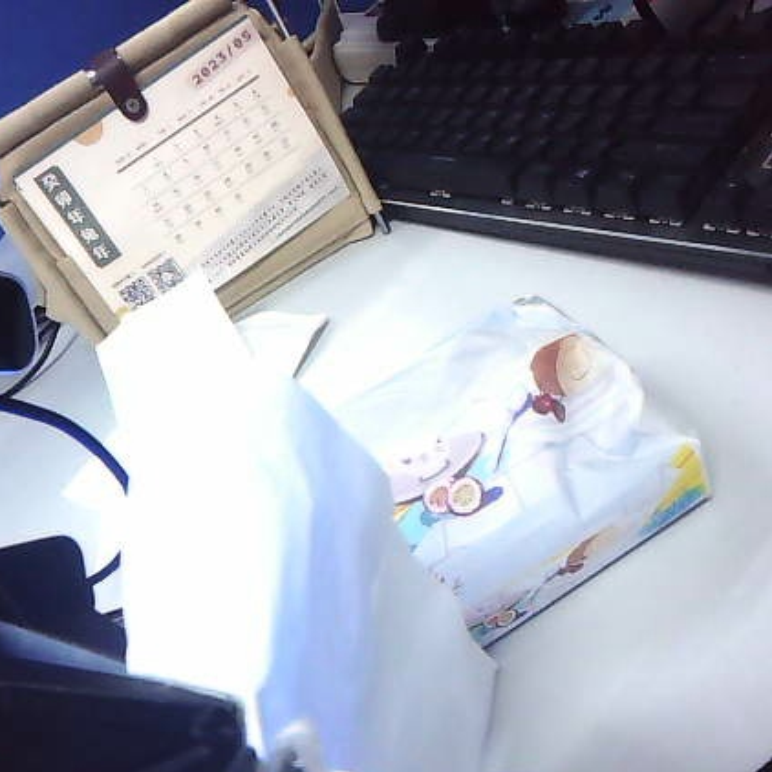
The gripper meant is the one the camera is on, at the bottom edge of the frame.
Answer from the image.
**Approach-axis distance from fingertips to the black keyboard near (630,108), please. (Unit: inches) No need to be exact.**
Approximately 15 in.

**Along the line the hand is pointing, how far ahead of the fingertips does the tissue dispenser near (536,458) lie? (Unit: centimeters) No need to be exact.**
The tissue dispenser near (536,458) is 17 cm ahead.

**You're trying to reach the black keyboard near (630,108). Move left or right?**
For the black keyboard near (630,108), it's right.

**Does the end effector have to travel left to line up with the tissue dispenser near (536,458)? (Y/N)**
N.

